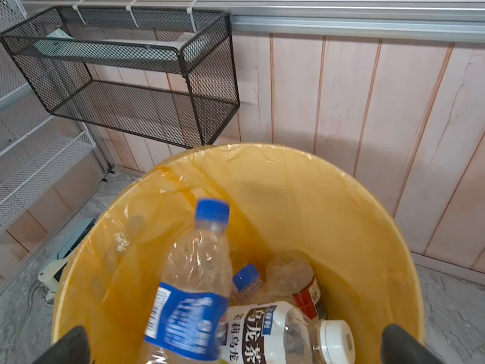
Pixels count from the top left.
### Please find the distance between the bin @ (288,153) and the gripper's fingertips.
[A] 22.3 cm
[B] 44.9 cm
[A]

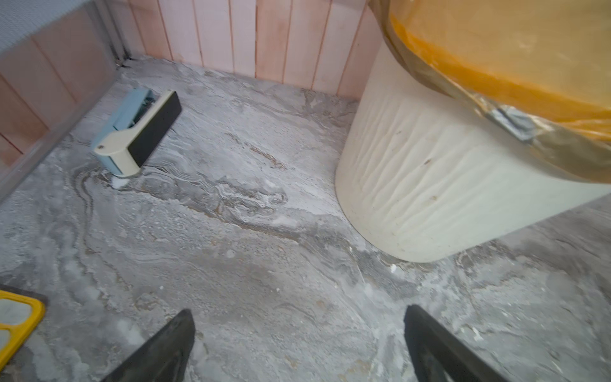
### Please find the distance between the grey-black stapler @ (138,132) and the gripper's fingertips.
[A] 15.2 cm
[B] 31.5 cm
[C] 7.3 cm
[B]

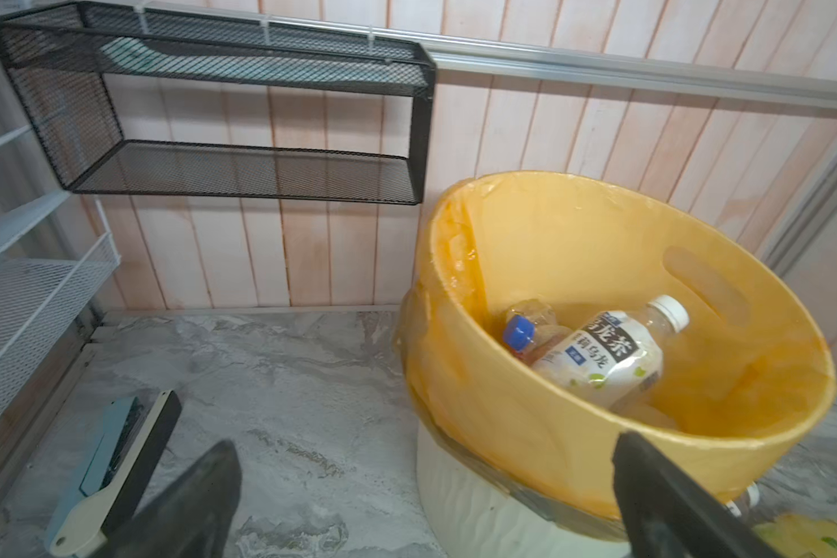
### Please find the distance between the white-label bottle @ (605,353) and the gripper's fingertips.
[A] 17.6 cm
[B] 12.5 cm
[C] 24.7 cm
[C]

